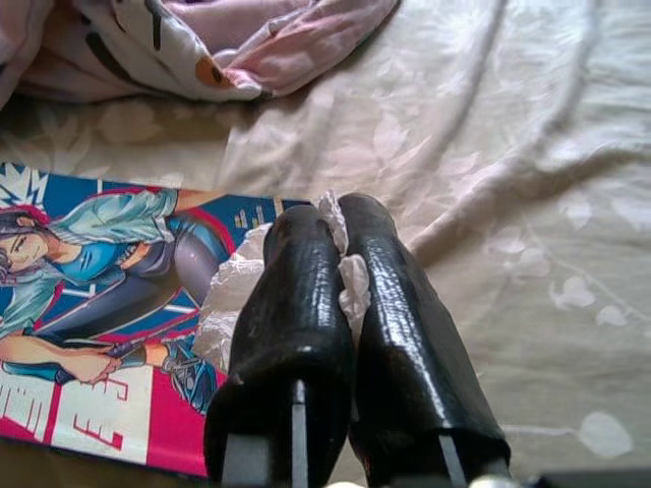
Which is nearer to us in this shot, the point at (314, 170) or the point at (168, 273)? The nearer one is the point at (168, 273).
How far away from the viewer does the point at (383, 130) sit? Looks like 0.322m.
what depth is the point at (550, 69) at Approximately 0.375m.
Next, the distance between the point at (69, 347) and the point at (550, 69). The distance is about 0.438m.
